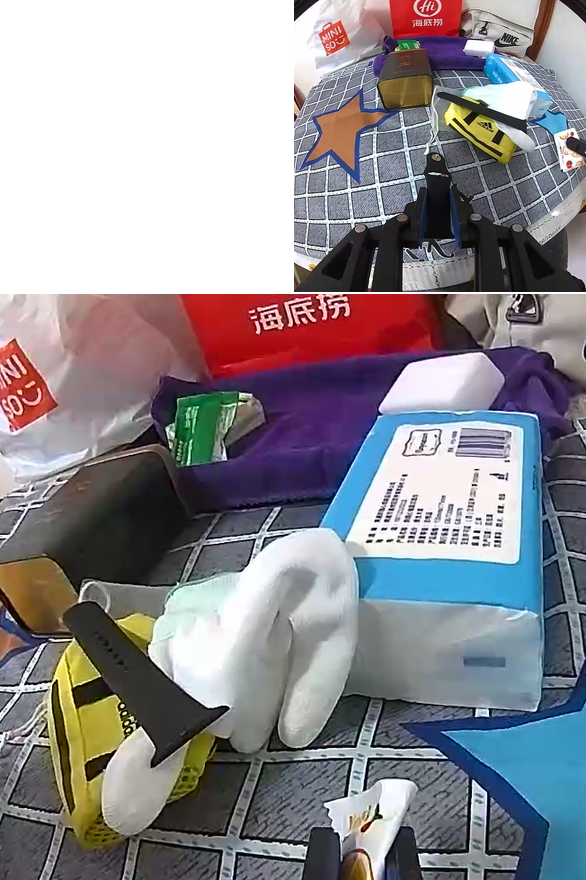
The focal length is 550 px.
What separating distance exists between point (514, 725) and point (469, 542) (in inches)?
2.74

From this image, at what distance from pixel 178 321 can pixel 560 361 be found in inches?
16.01

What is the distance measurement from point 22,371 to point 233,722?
466 mm

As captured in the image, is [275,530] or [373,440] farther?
[275,530]

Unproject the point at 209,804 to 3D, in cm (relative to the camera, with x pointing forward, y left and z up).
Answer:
(19.8, 3.3, -8.1)

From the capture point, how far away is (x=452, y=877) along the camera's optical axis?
151 millimetres

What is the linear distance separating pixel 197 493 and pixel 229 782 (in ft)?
0.735

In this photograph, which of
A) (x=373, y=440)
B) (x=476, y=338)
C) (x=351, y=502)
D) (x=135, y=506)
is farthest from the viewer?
(x=476, y=338)

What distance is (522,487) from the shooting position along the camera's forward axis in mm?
212

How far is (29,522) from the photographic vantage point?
32.2 cm

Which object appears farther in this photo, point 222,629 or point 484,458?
point 484,458

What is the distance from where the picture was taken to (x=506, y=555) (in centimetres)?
18.0

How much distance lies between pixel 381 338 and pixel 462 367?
0.553 feet

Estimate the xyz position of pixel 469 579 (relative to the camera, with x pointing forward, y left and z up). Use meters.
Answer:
(0.176, -0.058, 0.004)

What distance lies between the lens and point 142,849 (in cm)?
19.1

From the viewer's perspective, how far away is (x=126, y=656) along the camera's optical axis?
23.3cm

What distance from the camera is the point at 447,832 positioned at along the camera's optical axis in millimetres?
162

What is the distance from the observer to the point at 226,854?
0.590ft

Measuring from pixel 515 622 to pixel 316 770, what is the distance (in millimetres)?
89

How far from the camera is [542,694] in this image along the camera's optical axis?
19.6 centimetres

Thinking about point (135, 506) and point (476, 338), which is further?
point (476, 338)

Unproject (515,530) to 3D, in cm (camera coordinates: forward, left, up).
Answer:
(19.0, -8.0, 2.3)

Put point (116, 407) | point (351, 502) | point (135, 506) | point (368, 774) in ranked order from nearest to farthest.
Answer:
point (368, 774) → point (351, 502) → point (135, 506) → point (116, 407)
